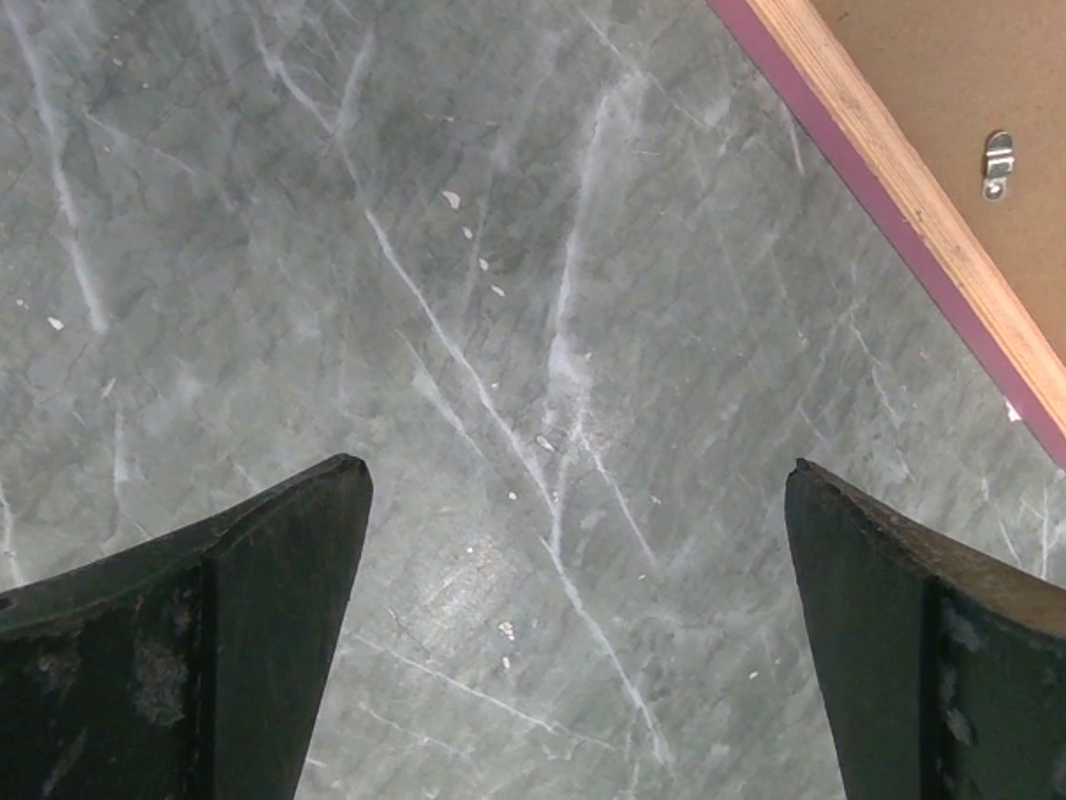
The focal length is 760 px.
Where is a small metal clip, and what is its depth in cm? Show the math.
Location: (998, 147)
Opposite edges: (999, 131), (999, 200)
Size in the image = 200 - 131 = 69 px
Real size ≈ 2.3 cm
Distance from the camera = focal length · real size / size in the image = 760 · 2.3 / 69 = 25.3 cm
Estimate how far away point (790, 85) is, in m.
0.235
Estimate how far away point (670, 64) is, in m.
0.230
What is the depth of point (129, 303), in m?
0.206
